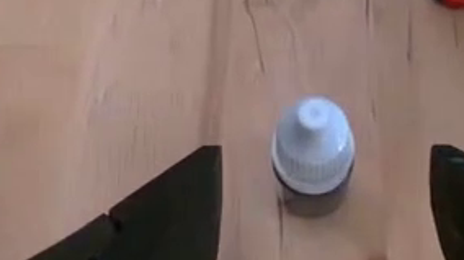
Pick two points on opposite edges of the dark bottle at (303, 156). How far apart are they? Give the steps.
True span ≈ 1.7 cm
Edge pixels: (272, 156), (352, 156)
Span in the image = 352 - 272 = 80 px
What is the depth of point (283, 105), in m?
0.153
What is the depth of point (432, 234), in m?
0.135
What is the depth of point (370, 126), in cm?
14.9
